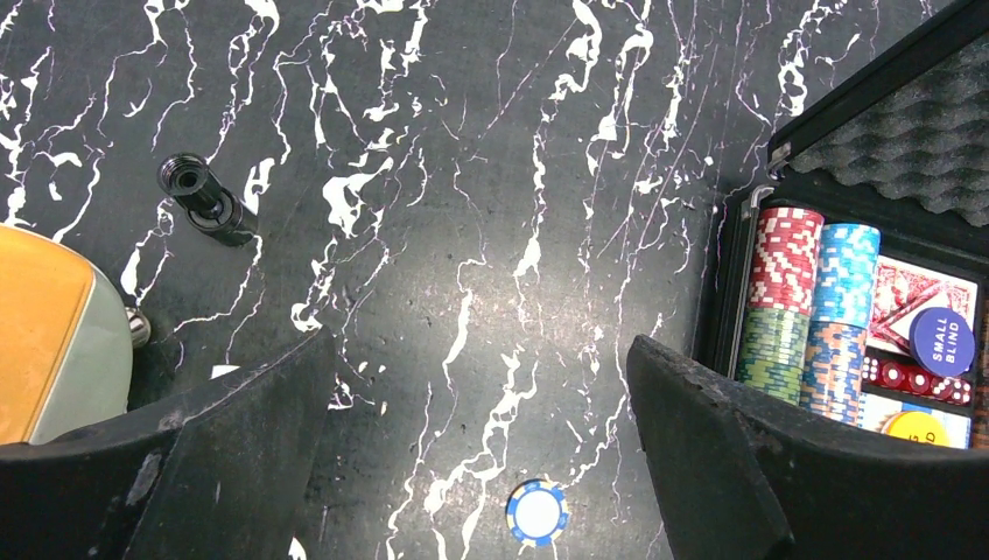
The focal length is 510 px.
Q: Give the straight-line distance between the blue-and-white chip and the tool tip. (in centimetres) Digits only.
A: 21.3
